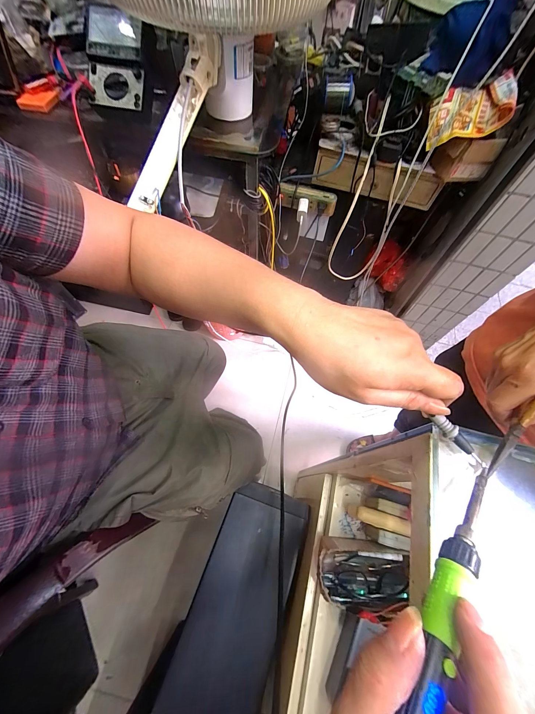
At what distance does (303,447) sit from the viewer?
3.590 ft

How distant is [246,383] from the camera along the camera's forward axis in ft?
4.091

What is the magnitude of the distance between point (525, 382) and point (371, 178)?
2.287 ft

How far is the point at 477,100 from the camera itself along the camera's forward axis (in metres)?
0.585

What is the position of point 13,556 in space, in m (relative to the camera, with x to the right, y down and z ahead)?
(-0.244, 0.194, 0.257)

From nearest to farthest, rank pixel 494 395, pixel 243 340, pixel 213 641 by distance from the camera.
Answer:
pixel 494 395
pixel 213 641
pixel 243 340

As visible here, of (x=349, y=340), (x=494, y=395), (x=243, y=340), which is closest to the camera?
(x=349, y=340)

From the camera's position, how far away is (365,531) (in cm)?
49.3

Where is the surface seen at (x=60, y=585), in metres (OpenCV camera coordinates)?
(-0.260, 0.291, 0.332)

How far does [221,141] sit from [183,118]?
8.0cm

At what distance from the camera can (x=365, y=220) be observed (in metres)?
0.812

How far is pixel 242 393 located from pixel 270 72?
3.424ft

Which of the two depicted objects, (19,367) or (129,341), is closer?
(19,367)

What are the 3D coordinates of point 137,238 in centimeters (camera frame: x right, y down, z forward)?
(-13.3, -12.1, 28.5)

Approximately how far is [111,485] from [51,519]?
0.382 ft

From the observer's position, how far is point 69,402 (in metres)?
0.340

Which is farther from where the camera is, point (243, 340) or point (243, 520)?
point (243, 340)

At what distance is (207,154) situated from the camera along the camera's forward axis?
0.614m

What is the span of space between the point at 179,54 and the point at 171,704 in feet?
4.543

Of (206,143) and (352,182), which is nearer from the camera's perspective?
(206,143)

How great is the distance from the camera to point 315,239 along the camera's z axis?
0.910 m

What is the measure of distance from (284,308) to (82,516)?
0.448 m

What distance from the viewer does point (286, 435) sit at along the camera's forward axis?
1.118 metres
